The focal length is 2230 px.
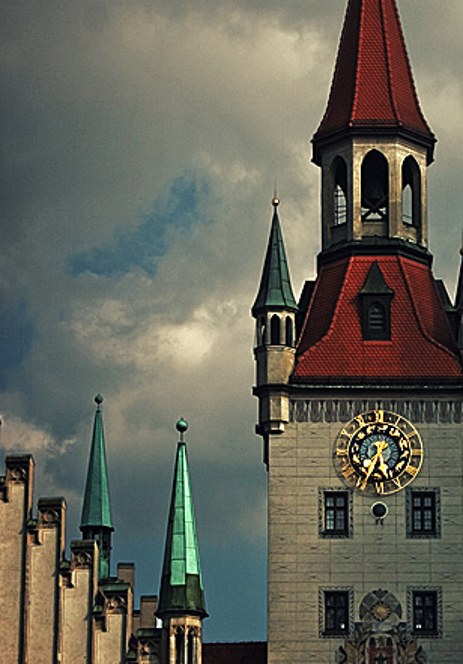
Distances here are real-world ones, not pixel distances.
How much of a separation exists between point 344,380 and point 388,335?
2631 mm

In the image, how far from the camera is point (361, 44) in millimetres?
75811

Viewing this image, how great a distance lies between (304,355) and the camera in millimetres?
69412

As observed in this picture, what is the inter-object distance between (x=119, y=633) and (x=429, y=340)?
1687 centimetres

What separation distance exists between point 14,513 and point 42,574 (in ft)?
5.82

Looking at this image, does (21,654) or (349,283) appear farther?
(349,283)

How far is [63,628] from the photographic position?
57815mm

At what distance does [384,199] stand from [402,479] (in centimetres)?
1028

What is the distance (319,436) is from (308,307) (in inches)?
226

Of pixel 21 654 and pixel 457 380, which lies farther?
pixel 457 380

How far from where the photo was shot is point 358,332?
70.0 metres

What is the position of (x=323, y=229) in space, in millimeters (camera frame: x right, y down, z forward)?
(3060, -3410, 73601)

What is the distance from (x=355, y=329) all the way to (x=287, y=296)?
2.38 m

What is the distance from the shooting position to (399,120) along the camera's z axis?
73.1 meters

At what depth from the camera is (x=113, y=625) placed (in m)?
58.0

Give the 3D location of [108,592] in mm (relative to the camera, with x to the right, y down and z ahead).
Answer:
(-3189, 6794, 58150)

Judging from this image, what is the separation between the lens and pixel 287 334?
69.5 meters

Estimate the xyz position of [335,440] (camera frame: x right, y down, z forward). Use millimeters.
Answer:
(3198, 3337, 68100)

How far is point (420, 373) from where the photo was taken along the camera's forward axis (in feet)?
225

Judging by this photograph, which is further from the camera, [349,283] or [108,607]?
[349,283]

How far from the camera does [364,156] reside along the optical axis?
2868 inches
